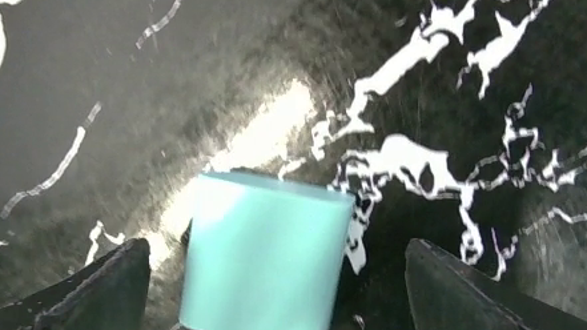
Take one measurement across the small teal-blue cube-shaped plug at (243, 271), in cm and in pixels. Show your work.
Physical span: about 4.0 cm
Endpoints: (186, 262), (336, 287)
Apparent span = sqrt((336 - 186)^2 + (287 - 262)^2) = 152 px
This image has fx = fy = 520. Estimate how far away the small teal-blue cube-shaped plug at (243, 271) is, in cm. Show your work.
Depth = focal length * physical span / apparent span = 520 * 4.0 / 152 = 13.7 cm
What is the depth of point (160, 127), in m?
0.17
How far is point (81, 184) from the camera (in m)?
0.17
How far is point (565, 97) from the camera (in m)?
0.14
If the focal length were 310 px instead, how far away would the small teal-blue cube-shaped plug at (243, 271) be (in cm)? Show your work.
Depth = focal length * physical span / apparent span = 310 * 4.0 / 152 = 8.2 cm
